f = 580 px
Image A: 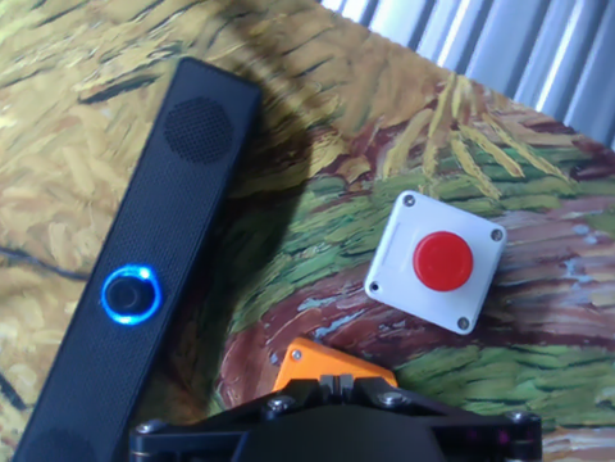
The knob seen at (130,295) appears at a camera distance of 37.1 cm.
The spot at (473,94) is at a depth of 41.5 cm.
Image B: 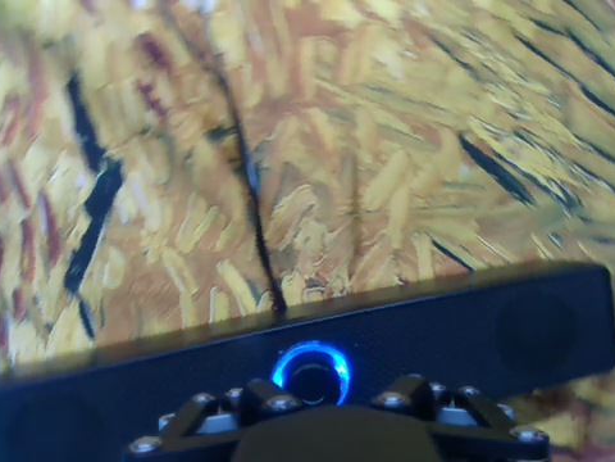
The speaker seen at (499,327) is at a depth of 27.8 cm.
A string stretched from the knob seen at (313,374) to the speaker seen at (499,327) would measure 9.3 cm.
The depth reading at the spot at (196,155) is 31.4 cm.
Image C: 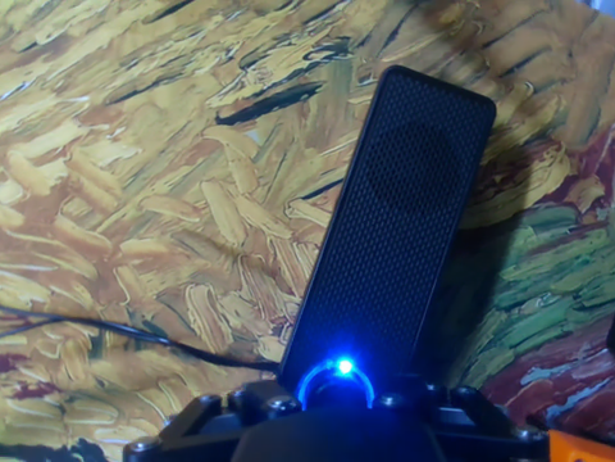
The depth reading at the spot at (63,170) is 33.1 cm.
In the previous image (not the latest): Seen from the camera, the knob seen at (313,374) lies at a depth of 26.7 cm.
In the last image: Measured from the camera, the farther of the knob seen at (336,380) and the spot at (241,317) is the spot at (241,317).
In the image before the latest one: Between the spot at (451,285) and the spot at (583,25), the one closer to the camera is the spot at (451,285).
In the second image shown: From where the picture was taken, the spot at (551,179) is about 33.5 cm away.
